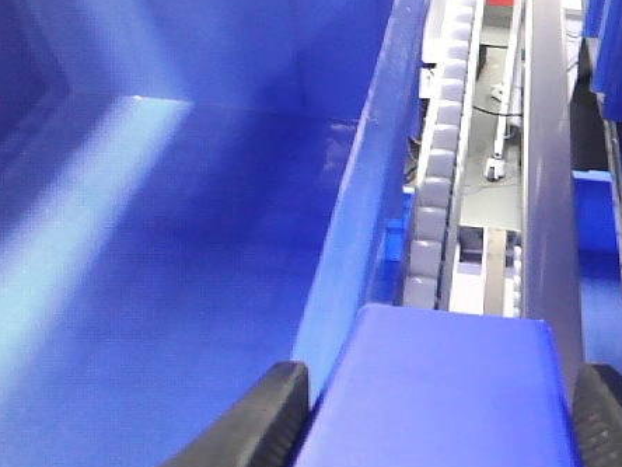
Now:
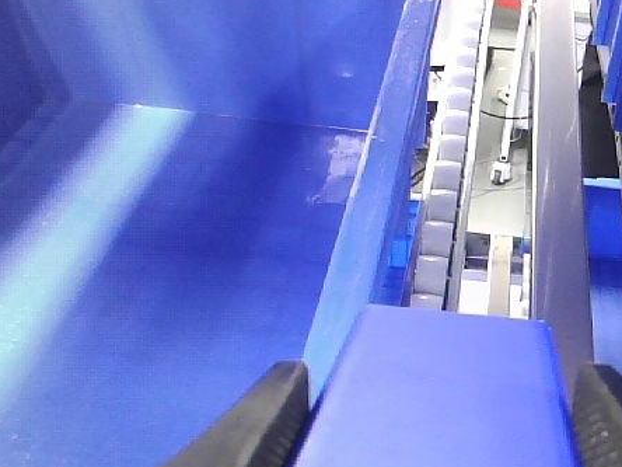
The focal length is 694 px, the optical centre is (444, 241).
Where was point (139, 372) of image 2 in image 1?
[141, 352]
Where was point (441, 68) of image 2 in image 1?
[434, 65]
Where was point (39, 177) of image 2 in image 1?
[41, 166]
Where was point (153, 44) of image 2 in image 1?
[151, 36]
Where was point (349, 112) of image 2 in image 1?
[344, 102]
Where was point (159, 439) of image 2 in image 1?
[161, 415]
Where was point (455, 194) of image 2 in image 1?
[449, 181]
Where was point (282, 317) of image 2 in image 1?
[279, 300]
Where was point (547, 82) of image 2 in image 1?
[537, 73]
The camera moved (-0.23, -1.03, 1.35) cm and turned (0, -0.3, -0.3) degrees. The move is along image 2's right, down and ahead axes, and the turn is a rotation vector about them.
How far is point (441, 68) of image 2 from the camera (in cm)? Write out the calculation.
Match in image 1: (434, 65)
Lens distortion: small
Corrected for the turn = (434, 65) rotated by (0, 0.3, 0.3) degrees = (439, 65)
Parallax in y = 65 - 68 = -3 px, too small to triangulate
Estimated depth: about 68.9 cm
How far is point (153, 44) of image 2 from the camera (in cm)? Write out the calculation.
Match in image 1: (151, 36)
Lens distortion: small
Corrected for the turn = (151, 36) rotated by (0, 0.3, 0.3) degrees = (156, 35)
Parallax in y = 35 - 44 = -9 px, too small to triangulate
Estimated depth: about 54.4 cm
